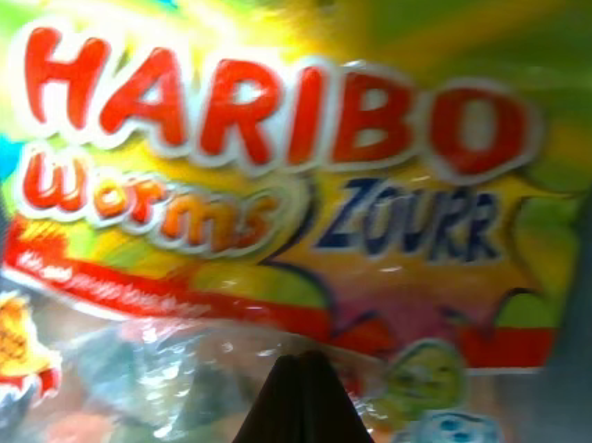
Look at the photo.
- How far from the camera would you say the surface at x=470, y=308 is? Use a full sentence.
- The distance between the lens and the surface at x=470, y=308 is 0.101 meters.
- What is the depth value of the surface at x=230, y=123? Use a full sentence.
- The surface at x=230, y=123 has a depth from the camera of 0.096 meters.
- I want to know how far the surface at x=320, y=227 is from the camera. Use a full sentence.
- Looking through the camera, the surface at x=320, y=227 is about 0.098 meters away.
- What's the depth of the surface at x=569, y=184 in this frame? Use a full sentence.
- In this image, the depth of the surface at x=569, y=184 is roughly 0.100 meters.
